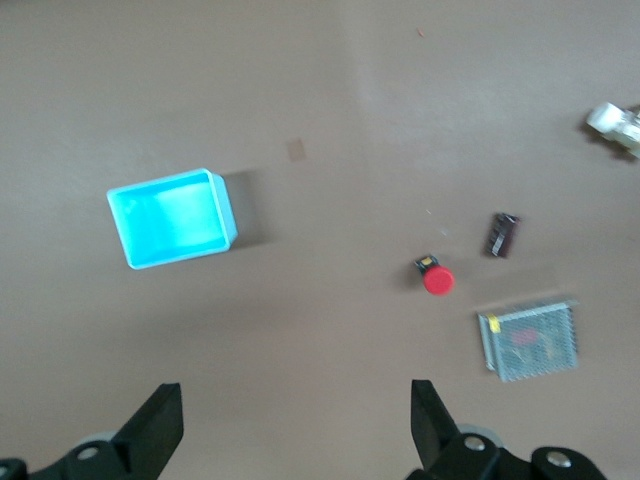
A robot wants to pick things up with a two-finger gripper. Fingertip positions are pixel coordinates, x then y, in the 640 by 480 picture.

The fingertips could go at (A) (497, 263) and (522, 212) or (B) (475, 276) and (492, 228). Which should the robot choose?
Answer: A

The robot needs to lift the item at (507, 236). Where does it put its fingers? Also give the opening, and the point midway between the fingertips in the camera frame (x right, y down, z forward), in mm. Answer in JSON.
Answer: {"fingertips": [[482, 225], [517, 247]], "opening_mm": 62, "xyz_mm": [256, -11, 558]}

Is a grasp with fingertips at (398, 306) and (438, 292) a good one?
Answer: No

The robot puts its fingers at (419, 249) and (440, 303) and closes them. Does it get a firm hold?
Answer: Yes

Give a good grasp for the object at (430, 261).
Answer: [[417, 289], [450, 261]]

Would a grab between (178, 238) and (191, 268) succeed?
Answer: Yes

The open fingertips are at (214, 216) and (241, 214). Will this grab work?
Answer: Yes

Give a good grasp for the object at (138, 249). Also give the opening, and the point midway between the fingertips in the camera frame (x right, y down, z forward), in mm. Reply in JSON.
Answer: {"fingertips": [[165, 172], [170, 192]], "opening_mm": 29, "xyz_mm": [-215, -86, 536]}

